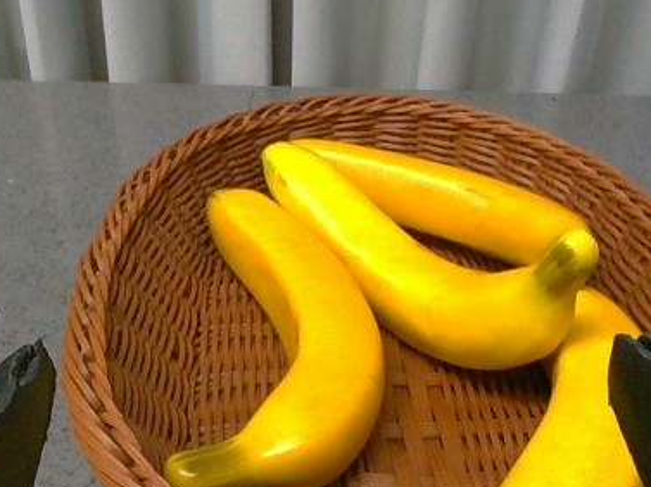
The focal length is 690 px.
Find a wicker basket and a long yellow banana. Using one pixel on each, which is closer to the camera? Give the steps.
Wicker basket: at (175, 356), depth ≈ 30.0 cm
Long yellow banana: at (505, 220), depth ≈ 33.9 cm
Depths: 30.0 < 33.9
Answer: wicker basket
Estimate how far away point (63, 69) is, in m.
0.660
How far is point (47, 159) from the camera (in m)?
0.505
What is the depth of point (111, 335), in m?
0.253
